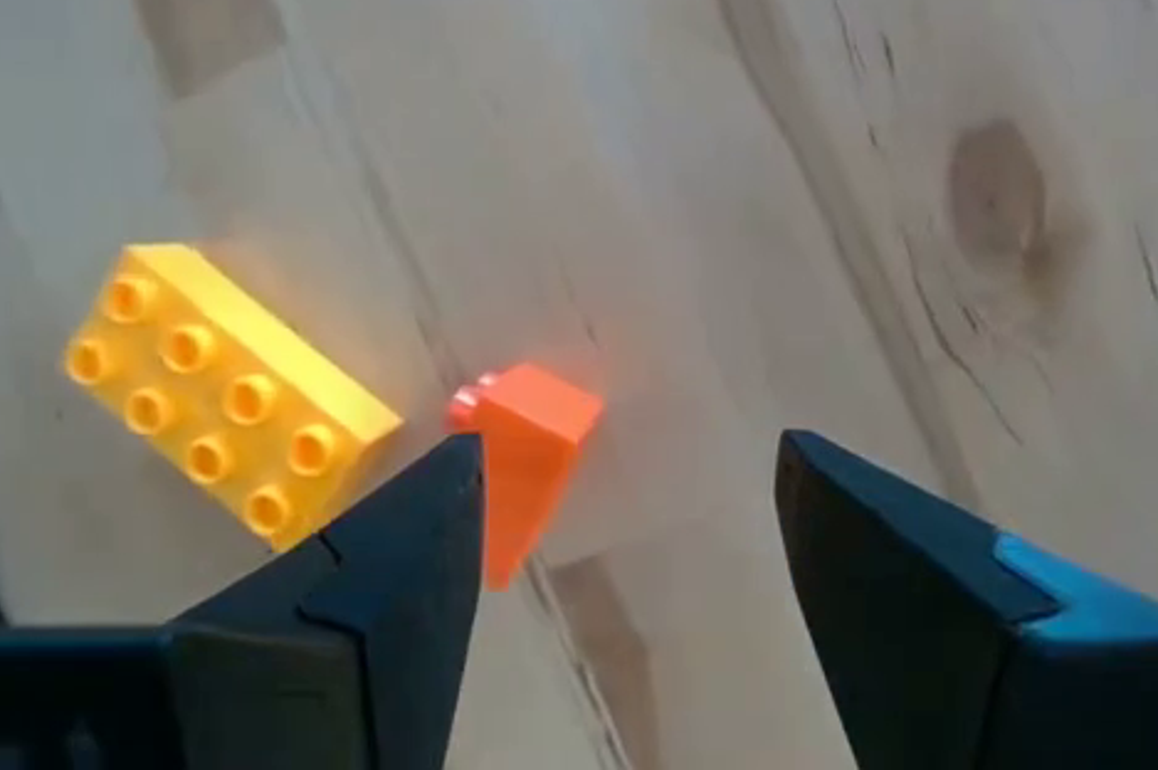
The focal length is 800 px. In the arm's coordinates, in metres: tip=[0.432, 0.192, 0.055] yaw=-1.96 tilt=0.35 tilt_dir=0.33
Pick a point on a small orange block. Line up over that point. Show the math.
Small orange block: pixel (527, 447)
Going straight down, the gripper lands at: (680, 393)
Gap right in the picture ≈ -0.023 m
Gap up in the picture ≈ -0.005 m
Picture right, in the arm's axes = (cos(yaw), sin(yaw)) = (cos(-1.96), sin(-1.96)) = (-0.379, -0.925)
Picture up, in the arm's axes = (-sin(yaw), cos(yaw)) = (0.925, -0.379)
Move = gap right × picture right + gap up × picture up = -0.023 × (-0.379, -0.925) + (-0.005) × (0.925, -0.379) = (0.004, 0.023) m
Goal = tip + move = (0.432, 0.192) + (0.004, 0.023) = (0.436, 0.215) m
Distance to move = √(0.004² + 0.023²) = 0.023 m
Lined up to begin with (within 0.02 m)? 0.023 ≥ 0.02, so no
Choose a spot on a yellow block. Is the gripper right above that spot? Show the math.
Yellow block: pixel (228, 396)
Going straight down, the gripper lands at: (680, 393)
Gap right in the picture ≈ -0.086 m
Gap up in the picture ≈ 0.001 m
Picture right, in the arm's axes = (cos(yaw), sin(yaw)) = (cos(-1.96), sin(-1.96)) = (-0.379, -0.925)
Picture up, in the arm's axes = (-sin(yaw), cos(yaw)) = (0.925, -0.379)
Move = gap right × picture right + gap up × picture up = -0.086 × (-0.379, -0.925) + 0.001 × (0.925, -0.379) = (0.034, 0.079) m
Goal = tip + move = (0.432, 0.192) + (0.034, 0.079) = (0.466, 0.271) m
Distance to move = √(0.034² + 0.079²) = 0.086 m
Lined up (within 0.02 m)? 0.086 ≥ 0.02, so no
